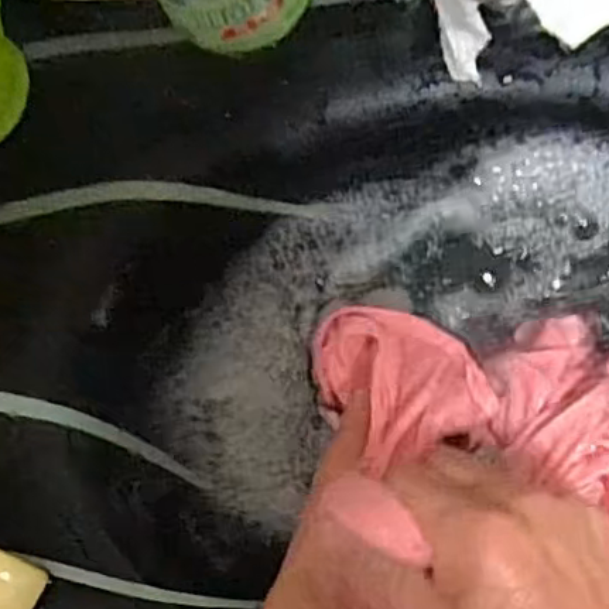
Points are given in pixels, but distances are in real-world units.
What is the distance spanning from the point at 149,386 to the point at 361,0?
241mm

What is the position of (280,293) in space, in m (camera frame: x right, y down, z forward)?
(-0.014, -0.005, 0.519)

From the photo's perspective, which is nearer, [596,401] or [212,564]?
[596,401]

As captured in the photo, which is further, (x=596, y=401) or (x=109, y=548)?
(x=109, y=548)

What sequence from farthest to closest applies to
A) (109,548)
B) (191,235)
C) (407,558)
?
(191,235), (109,548), (407,558)

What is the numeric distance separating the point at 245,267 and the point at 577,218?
0.615 feet

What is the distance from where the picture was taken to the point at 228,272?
526 millimetres

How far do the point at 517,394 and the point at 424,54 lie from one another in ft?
0.642

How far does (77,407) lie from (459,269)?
0.232 metres

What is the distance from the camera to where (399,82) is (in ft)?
1.672

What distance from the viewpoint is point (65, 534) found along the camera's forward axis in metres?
0.477

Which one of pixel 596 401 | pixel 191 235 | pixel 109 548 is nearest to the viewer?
pixel 596 401

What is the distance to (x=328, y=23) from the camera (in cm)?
50.8

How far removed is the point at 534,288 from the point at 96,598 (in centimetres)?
29.2

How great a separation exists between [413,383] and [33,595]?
228mm

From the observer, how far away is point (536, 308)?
1.612ft

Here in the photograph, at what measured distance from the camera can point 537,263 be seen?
0.493 m

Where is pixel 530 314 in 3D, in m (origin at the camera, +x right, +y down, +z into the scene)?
(0.125, 0.007, 0.492)

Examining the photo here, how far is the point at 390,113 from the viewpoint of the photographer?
51.5 cm

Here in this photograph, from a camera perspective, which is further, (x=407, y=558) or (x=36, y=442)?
(x=36, y=442)

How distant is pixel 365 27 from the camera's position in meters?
0.505

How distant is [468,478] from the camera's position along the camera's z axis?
0.333 metres

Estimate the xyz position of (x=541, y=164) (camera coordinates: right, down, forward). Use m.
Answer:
(0.127, -0.073, 0.492)
